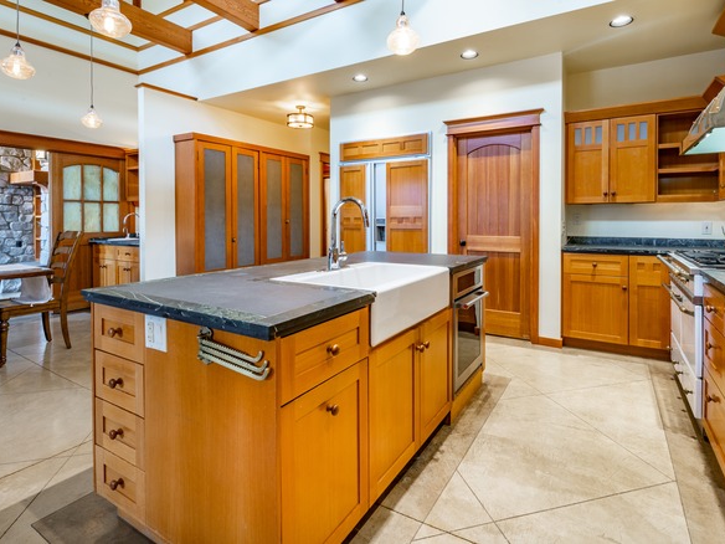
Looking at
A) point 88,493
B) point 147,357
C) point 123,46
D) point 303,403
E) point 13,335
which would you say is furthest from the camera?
point 123,46

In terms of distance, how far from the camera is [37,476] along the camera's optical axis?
6.75 feet

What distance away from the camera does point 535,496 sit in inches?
71.6

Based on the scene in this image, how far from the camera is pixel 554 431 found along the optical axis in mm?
2369

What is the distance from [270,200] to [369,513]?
4817 mm

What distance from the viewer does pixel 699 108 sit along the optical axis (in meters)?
3.45

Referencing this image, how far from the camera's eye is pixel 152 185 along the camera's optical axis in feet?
17.0

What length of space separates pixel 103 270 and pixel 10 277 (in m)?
2.52

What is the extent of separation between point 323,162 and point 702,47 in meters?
5.10

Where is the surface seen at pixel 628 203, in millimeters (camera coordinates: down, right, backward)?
(-647, 2504, -3887)

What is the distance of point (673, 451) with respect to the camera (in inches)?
83.8

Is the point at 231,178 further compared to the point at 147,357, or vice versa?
the point at 231,178

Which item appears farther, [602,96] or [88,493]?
[602,96]

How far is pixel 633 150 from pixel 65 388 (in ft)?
16.4

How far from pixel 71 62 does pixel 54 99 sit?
0.59m

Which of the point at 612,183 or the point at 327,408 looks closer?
the point at 327,408

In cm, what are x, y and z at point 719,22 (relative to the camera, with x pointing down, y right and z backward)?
(-185, 265, -304)

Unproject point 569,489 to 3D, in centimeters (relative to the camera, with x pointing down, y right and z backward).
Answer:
(97, 92, -185)

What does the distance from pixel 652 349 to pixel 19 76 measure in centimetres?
559

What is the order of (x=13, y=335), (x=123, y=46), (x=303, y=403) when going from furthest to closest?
(x=123, y=46) → (x=13, y=335) → (x=303, y=403)

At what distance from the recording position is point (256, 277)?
6.53 feet

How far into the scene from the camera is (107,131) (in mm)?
6104

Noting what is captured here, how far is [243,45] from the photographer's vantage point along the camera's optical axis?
5.05 m
